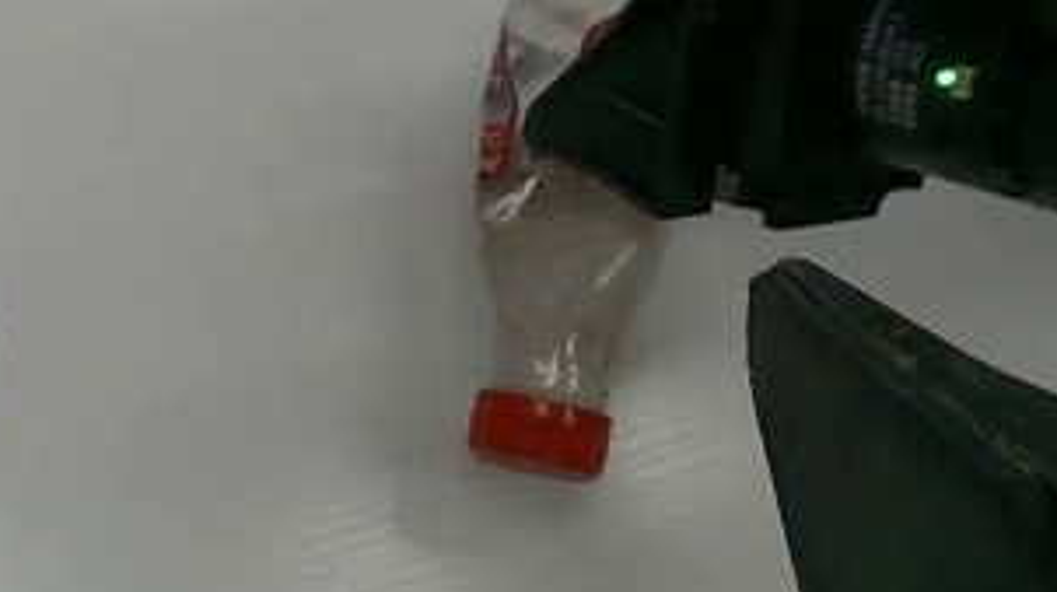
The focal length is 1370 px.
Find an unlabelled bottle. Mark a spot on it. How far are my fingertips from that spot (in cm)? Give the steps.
Where the fingertips would meet: at (368, 278), depth ≈ 14.9 cm
Unlabelled bottle: at (572, 250), depth ≈ 42.0 cm
Ahead = object depth − fingertip depth = 42.0 − 14.9 = 27.1 cm
Right of the fingertips ≈ 5.2 cm
Down from the fingertips ≈ 2.1 cm
Straight-line distance = √(ahead² + right² + down²) = √(27.1² + 5.2² + 2.1²) = 27.7 cm
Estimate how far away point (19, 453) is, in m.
0.398
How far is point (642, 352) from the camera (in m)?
0.465
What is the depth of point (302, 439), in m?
0.421
